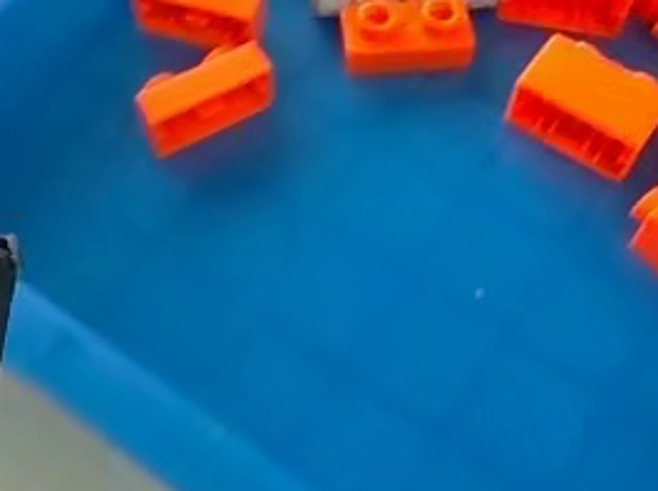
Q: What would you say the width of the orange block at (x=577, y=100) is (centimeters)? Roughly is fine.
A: 3 cm
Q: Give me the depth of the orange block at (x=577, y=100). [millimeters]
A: 209 mm
